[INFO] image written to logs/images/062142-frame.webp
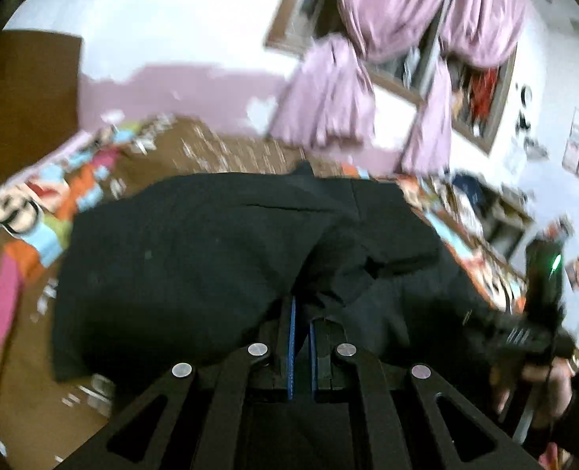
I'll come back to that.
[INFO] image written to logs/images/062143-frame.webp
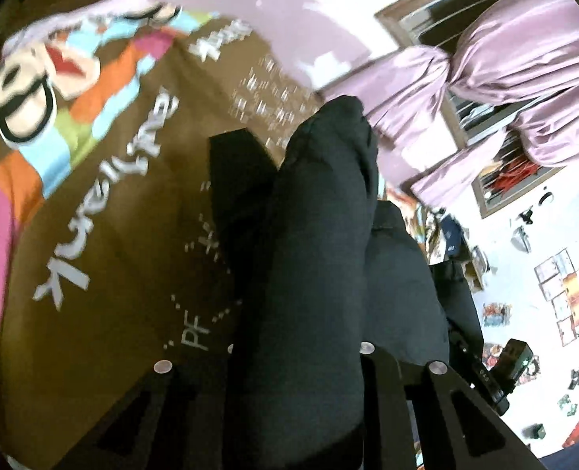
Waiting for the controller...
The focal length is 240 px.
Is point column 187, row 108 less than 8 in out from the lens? No.
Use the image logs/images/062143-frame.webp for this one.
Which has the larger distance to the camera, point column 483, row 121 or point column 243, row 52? Point column 483, row 121.
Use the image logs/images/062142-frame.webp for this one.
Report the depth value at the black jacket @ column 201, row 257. 5.9 in.
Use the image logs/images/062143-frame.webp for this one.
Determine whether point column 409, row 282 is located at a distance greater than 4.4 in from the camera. Yes.
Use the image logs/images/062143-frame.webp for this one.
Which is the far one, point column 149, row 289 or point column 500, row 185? Point column 500, row 185.
